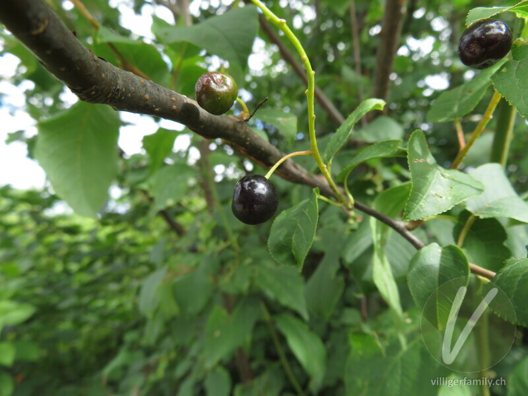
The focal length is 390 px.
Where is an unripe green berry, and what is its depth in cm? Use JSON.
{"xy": [216, 92], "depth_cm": 6.3}
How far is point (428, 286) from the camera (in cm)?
6.7
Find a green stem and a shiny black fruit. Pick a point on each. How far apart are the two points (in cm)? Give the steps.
Green stem: at (478, 129), depth ≈ 7.7 cm
Shiny black fruit: at (484, 43), depth ≈ 6.6 cm
Gap across the image ≈ 1.3 cm
Depth gap = 7.7 - 6.6 = 1.1 cm
Distance = √(gap across the image² + depth gap²) = √(1.3² + 1.1²) = 1.7 cm
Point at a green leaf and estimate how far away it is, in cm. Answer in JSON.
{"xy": [380, 239], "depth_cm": 8.8}
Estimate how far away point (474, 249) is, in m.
0.081
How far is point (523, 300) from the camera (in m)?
0.058
